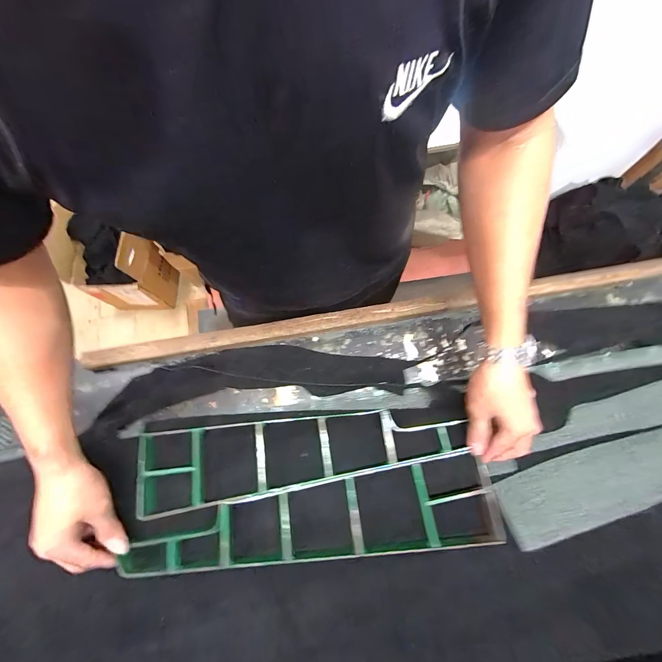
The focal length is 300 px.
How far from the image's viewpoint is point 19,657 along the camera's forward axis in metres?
0.371

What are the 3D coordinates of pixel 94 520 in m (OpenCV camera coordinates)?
(-0.281, 0.224, 0.360)

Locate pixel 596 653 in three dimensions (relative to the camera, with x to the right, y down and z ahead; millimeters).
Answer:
(307, 372, 351)

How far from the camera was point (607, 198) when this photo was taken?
48.27 inches

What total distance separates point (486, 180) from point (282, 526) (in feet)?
1.565

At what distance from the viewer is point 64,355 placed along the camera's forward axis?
37.2 centimetres

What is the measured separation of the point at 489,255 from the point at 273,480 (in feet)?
1.305

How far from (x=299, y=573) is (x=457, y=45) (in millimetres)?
558

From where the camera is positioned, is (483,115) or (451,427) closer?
(483,115)

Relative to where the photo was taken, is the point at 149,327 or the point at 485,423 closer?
the point at 485,423

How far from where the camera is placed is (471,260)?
382mm

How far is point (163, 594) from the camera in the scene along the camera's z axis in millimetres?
413

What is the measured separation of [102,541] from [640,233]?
5.402 feet

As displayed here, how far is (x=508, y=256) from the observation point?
0.341m

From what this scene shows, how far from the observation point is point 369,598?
40.9 centimetres

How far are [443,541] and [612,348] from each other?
0.400 m

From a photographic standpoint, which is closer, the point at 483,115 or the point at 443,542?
the point at 483,115

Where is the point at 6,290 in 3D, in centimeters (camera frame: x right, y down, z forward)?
(-34.1, -4.3, 31.9)

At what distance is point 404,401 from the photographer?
1.518ft

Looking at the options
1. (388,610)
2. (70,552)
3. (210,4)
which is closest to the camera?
(210,4)

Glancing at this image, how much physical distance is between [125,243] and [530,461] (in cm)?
157.5

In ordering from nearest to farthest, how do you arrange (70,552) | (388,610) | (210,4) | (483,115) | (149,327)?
(210,4)
(483,115)
(70,552)
(388,610)
(149,327)

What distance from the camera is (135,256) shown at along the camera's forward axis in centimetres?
136.7
